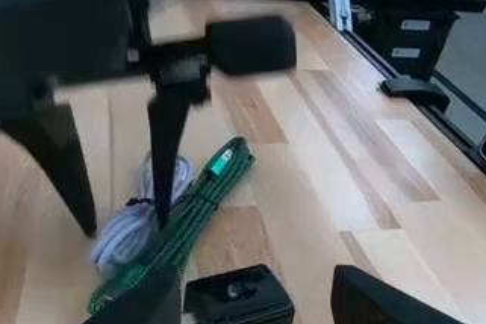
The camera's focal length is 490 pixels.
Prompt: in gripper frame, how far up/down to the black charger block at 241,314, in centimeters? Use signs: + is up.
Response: -5.7

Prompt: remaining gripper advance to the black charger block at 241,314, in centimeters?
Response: 7.9

